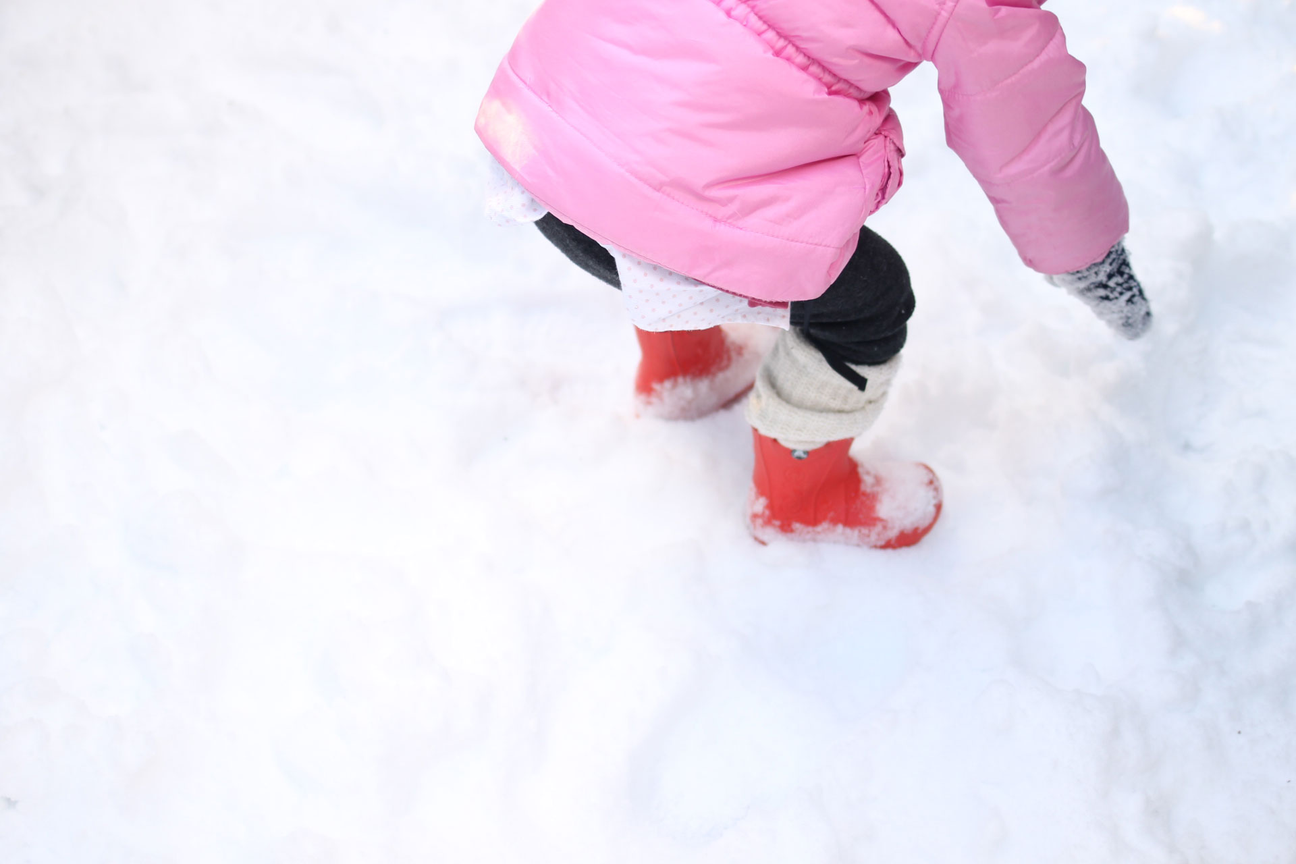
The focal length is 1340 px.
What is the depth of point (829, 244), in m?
0.941
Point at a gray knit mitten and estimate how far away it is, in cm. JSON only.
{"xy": [1111, 293], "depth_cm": 113.6}
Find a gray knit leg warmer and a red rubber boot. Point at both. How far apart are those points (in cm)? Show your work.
Gray knit leg warmer: at (813, 395), depth ≈ 111.8 cm
Red rubber boot: at (840, 496), depth ≈ 122.3 cm
Difference in the image plane ≈ 9.7 cm
Depth difference = 122.3 − 111.8 = 10.5 cm
Total distance = √(difference in the image plane² + depth difference²) = √(9.7² + 10.5²) = 14.3 cm
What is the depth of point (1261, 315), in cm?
136.5
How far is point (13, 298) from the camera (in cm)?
137.8
